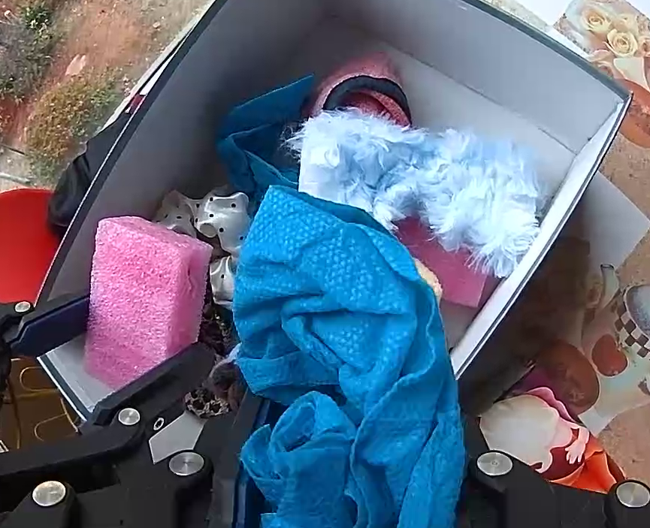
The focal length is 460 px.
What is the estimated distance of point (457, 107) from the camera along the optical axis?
0.876 feet

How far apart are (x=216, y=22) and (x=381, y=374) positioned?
8.55 inches

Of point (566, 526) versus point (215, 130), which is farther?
point (215, 130)

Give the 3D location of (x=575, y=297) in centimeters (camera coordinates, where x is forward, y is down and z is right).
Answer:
(24.4, 2.0, 14.7)

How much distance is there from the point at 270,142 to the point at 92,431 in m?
0.195

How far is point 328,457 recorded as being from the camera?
71mm

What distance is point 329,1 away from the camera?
268 mm

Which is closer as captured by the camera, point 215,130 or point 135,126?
point 135,126

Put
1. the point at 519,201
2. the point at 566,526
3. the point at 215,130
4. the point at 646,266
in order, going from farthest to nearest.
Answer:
the point at 215,130, the point at 646,266, the point at 519,201, the point at 566,526

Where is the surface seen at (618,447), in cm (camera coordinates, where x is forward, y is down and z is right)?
(22.9, 11.5, 18.0)

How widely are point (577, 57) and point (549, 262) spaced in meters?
0.127

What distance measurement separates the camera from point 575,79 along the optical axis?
0.175 meters

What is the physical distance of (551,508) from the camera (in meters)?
0.060

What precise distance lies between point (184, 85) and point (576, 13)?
0.258 m

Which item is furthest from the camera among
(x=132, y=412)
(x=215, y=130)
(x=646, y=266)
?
(x=215, y=130)

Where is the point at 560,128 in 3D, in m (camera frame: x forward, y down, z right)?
(0.230, -0.077, 0.133)

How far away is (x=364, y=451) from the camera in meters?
0.071

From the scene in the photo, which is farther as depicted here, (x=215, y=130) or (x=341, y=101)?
(x=215, y=130)

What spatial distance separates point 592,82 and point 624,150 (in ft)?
0.323

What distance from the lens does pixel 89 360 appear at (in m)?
0.172

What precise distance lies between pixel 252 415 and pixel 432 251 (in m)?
0.165

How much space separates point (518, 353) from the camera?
253mm

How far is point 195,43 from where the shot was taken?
21.8 centimetres
